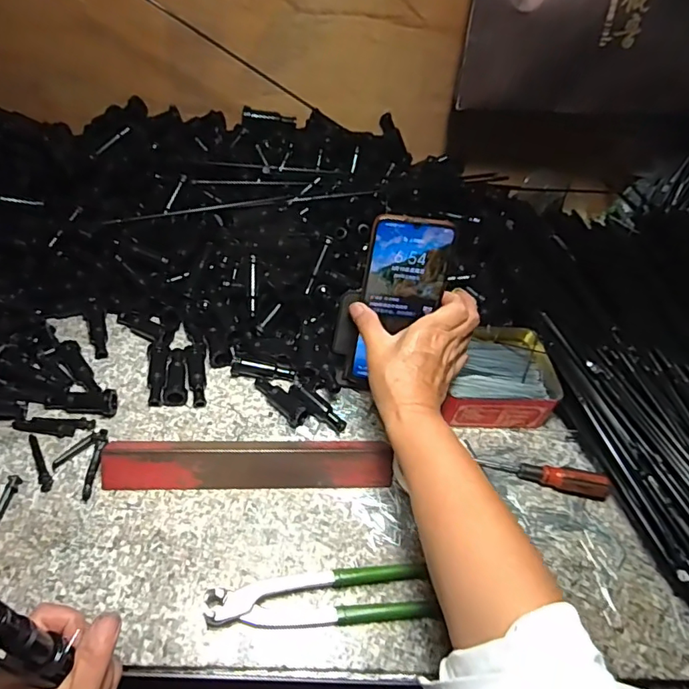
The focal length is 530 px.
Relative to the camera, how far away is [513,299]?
606 mm

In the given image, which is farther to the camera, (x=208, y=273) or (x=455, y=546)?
(x=208, y=273)

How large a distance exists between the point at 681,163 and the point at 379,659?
0.652 m

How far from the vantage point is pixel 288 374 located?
0.552 metres

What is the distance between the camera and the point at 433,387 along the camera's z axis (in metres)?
0.456

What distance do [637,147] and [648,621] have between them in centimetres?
55.5

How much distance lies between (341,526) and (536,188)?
502mm

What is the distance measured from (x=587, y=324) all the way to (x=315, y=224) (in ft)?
1.000

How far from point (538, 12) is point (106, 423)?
57.2 cm

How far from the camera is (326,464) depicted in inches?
18.64

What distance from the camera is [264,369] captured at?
0.545 m

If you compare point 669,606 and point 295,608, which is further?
point 669,606

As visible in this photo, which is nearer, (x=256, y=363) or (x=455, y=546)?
(x=455, y=546)

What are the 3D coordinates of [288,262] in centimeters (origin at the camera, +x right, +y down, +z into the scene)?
(-6.5, -8.9, 59.6)

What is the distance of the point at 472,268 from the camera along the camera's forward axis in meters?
0.662

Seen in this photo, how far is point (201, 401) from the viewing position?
20.31 inches

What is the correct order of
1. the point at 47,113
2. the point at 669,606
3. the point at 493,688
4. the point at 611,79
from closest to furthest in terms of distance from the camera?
the point at 493,688 → the point at 669,606 → the point at 611,79 → the point at 47,113

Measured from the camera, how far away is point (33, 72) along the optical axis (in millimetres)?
615

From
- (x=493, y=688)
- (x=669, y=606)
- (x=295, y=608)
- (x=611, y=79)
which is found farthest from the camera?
(x=611, y=79)

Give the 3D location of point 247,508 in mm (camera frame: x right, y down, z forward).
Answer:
(-87, 147, 454)

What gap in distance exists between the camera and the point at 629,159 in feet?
2.342

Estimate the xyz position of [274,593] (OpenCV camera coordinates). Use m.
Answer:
(-0.057, 0.199, 0.402)

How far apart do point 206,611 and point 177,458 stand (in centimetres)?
13.6
